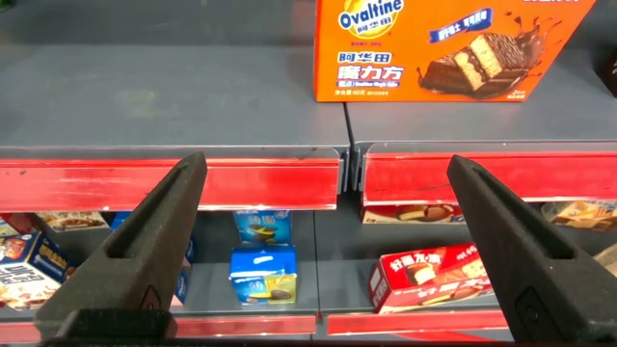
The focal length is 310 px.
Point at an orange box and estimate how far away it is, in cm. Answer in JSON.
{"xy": [440, 49], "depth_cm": 22.0}
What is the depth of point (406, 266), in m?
0.482
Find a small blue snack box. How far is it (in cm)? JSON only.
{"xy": [262, 266], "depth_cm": 46.2}
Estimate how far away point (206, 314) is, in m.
0.535
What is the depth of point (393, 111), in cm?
24.8
